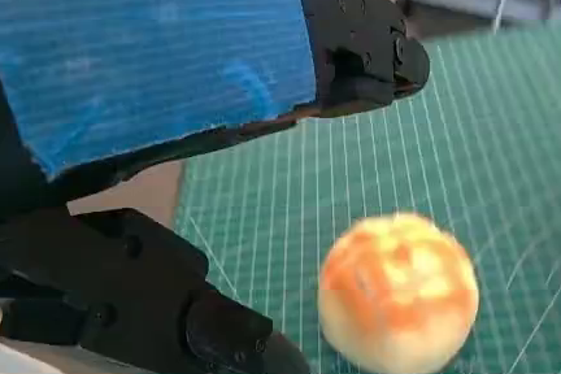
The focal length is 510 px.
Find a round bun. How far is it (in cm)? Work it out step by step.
Location: (398, 283)
Opposite edges: (329, 251), (463, 340)
Apparent span = √((463 − 329)² + (340 − 251)²) = 161 px
Real span ≈ 7.5 cm
Depth = focal length × real span ÷ apparent span = 510 × 7.5 ÷ 161 = 23.8 cm
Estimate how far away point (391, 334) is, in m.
0.213
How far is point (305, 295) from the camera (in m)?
0.282
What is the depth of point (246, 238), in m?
0.317
